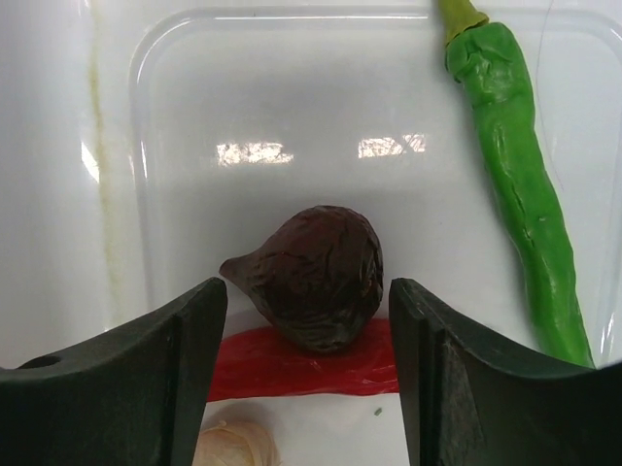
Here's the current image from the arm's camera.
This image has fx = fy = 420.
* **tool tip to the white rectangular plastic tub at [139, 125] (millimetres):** 89
